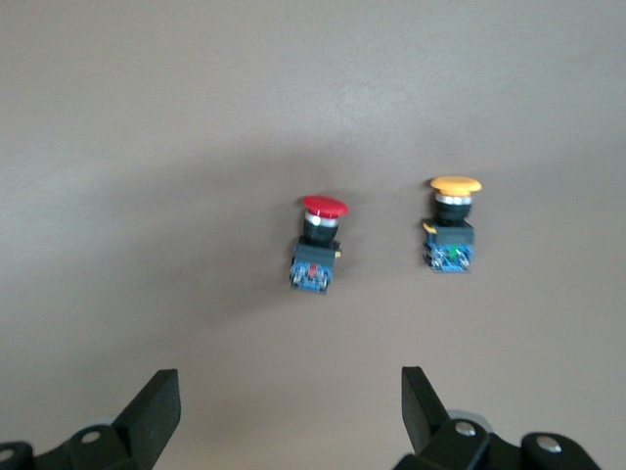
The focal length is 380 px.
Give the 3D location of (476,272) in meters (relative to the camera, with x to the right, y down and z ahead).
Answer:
(0.149, 0.033, 0.348)

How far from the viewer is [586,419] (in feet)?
1.285

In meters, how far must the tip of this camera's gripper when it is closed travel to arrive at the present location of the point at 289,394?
0.238

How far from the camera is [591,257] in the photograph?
0.346m

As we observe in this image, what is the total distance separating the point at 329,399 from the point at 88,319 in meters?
0.246

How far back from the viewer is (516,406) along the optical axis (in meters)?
0.387

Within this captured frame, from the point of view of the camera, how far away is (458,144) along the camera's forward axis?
318 millimetres

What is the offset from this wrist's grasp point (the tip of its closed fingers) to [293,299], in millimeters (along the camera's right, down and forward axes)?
(-9, -1, 190)

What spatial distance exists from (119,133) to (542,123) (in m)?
0.353

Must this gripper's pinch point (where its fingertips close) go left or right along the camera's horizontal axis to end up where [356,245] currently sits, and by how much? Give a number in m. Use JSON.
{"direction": "right", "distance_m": 0.048}

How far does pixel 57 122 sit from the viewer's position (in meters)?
0.310

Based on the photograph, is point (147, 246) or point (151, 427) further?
point (147, 246)

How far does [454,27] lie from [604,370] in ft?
1.178

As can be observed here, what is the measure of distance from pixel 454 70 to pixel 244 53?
0.555 feet

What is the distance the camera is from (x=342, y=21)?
11.54 inches

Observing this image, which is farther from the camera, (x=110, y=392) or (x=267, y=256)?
(x=110, y=392)

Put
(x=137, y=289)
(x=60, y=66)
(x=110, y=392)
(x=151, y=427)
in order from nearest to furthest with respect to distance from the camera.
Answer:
(x=151, y=427) < (x=60, y=66) < (x=137, y=289) < (x=110, y=392)

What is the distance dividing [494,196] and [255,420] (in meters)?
0.318

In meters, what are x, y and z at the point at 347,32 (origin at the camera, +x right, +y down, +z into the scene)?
(0.025, -0.160, 0.295)

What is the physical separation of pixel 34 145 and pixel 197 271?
0.559 feet

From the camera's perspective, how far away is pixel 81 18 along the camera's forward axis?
290 mm

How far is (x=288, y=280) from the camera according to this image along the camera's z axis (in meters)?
0.349

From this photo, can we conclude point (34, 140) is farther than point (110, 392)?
No

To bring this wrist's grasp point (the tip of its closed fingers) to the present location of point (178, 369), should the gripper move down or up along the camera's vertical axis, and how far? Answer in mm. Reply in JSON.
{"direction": "down", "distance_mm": 71}

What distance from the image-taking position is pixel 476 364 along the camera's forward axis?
373 millimetres

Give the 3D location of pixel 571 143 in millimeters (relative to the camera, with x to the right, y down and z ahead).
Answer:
(218, -79, 319)

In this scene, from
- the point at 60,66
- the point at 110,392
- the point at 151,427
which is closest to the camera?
the point at 151,427
